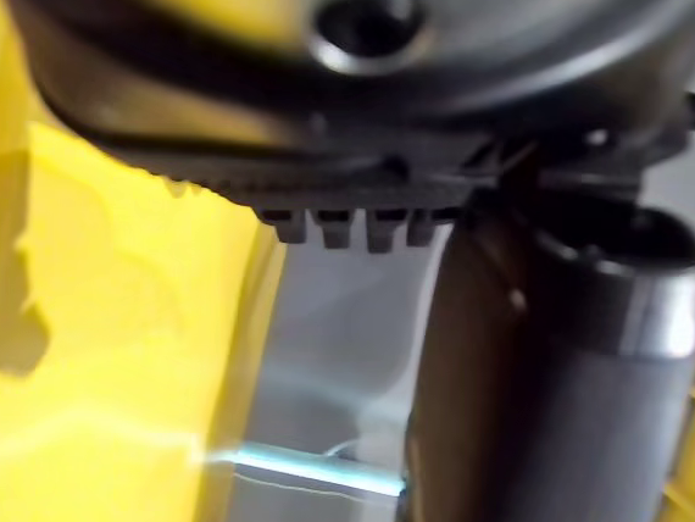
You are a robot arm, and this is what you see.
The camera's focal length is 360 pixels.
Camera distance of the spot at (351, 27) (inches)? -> About 1.6 in
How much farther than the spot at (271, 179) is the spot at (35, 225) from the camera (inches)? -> About 3.2 in
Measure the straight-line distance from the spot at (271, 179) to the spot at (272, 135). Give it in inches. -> About 0.6 in
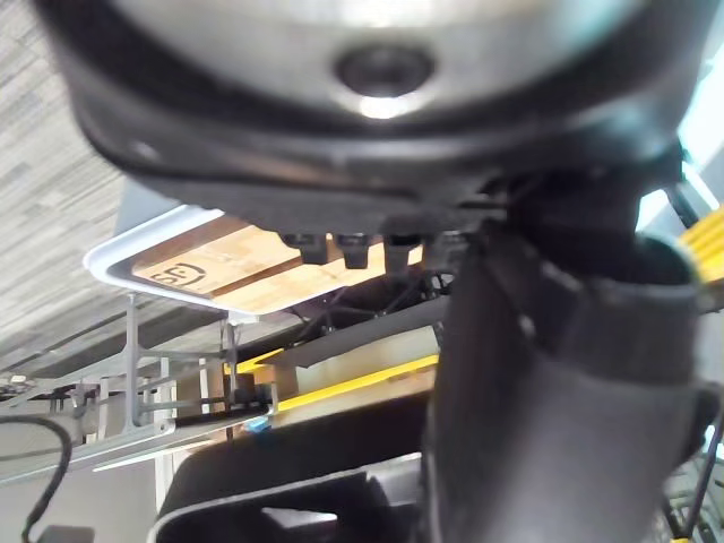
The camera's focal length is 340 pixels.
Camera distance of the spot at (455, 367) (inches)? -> About 2.4 in
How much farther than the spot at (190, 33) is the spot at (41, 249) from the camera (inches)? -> About 54.1 in
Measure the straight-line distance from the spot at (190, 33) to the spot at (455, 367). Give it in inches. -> About 2.4 in
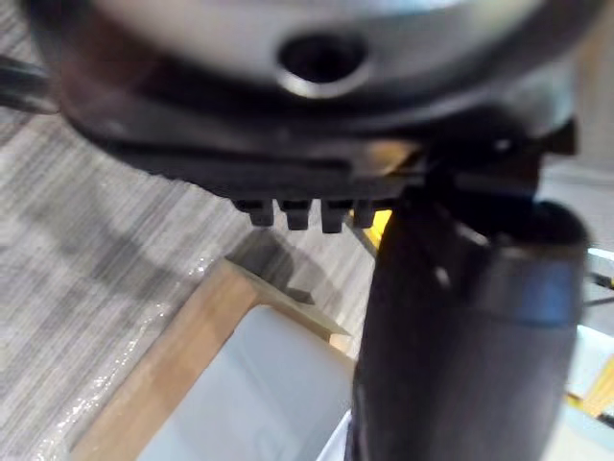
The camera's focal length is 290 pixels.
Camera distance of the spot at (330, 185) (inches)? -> About 2.7 in
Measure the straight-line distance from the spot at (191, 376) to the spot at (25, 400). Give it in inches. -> About 15.7 in
